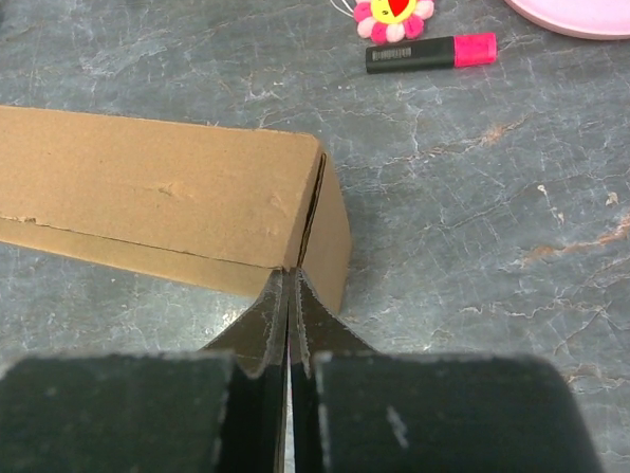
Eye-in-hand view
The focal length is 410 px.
Can you tell me the distance from the gripper's fingers to the pink marker?
a: 282 millimetres b: 1246 millimetres c: 760 millimetres d: 463 millimetres
a
How far forward must the end effector still travel before its fingertips come level with the box at pixel (x=214, y=207)?
a: 3 millimetres b: 11 millimetres c: 24 millimetres d: 5 millimetres
c
The box at pixel (x=214, y=207): left or right of the hand?
a: right b: left
b
In this picture, the flower charm at pixel (x=394, y=6) is left of the gripper or right?
a: left b: right
b
